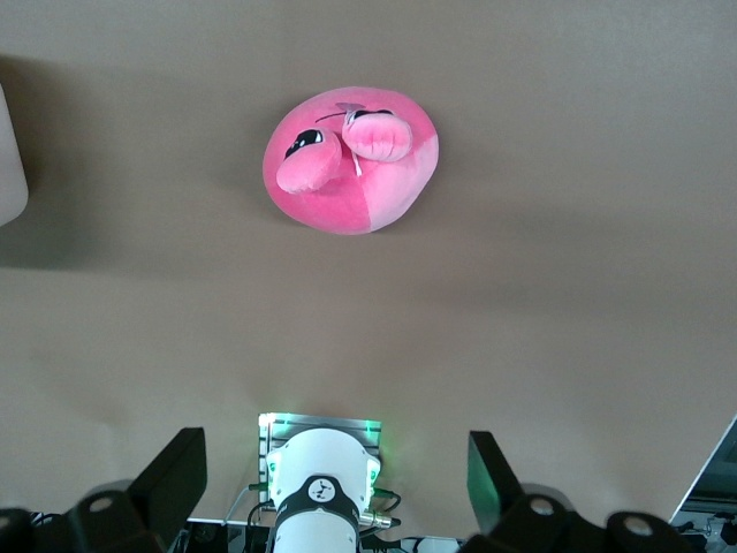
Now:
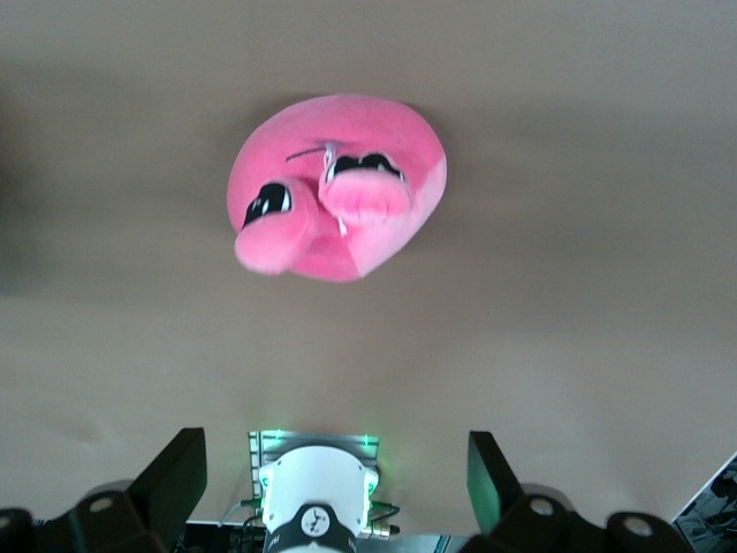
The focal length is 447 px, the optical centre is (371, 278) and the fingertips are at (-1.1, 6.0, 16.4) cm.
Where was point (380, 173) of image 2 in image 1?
[389, 115]
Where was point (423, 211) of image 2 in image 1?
[420, 173]
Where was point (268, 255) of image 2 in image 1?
[305, 172]
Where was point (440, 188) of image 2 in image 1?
[433, 159]
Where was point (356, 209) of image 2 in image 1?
[370, 141]
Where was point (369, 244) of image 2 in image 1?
[378, 187]
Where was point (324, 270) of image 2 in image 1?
[341, 212]
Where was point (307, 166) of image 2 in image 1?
[332, 123]
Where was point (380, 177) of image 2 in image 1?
[389, 117]
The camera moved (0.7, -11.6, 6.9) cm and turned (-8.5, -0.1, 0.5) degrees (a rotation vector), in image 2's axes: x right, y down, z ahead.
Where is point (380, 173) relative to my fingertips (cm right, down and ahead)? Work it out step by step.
In image 1: (389, 115)
Lens distortion: small
Corrected for the turn = (389, 115) rotated by (8.5, 0.1, -0.5) degrees = (389, 35)
Shift in y = 35 − 173 = -138 px
Pixels from centre = 35 − 278 = -243 px
Depth = (focal length × move down − pixels from centre × move ahead) / shift = (447 × (-11.6) − (-243) × 6.9) / (-138) = (-5185.2 − (-1676.7)) / (-138) = -3508.5 / (-138) = 25.4 cm
Right of the camera = (x − centre x) × depth / focal length = (380 − 371) × 25.4 / 447 = 0.5 cm
Down from the camera = (y − centre y) × depth / focal length = (173 − 278) × 25.4 / 447 = -6.0 cm
Offset = (right, down, depth) − fingertips = (0.5, -6.0, 25.4) − (-1.1, 6.0, 16.4) = (1.6, -12.0, 9.0) cm
Between the fingers? no
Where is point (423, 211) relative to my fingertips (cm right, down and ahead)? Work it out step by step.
In image 1: (420, 173)
Lens distortion: small
Corrected for the turn = (420, 173) rotated by (8.5, 0.1, -0.5) degrees = (422, 99)
Shift in y = 99 − 211 = -112 px
Pixels from centre = 99 − 278 = -179 px
Depth = (focal length × move down − pixels from centre × move ahead) / shift = (447 × (-11.6) − (-179) × 6.9) / (-112) = (-5185.2 − (-1235.1)) / (-112) = -3950.1 / (-112) = 35.3 cm
Right of the camera = (x − centre x) × depth / focal length = (423 − 371) × 35.3 / 447 = 4.1 cm
Down from the camera = (y − centre y) × depth / focal length = (211 − 278) × 35.3 / 447 = -5.3 cm
Offset = (right, down, depth) − fingertips = (4.1, -5.3, 35.3) − (-1.1, 6.0, 16.4) = (5.2, -11.3, 18.9) cm
Between the fingers? no
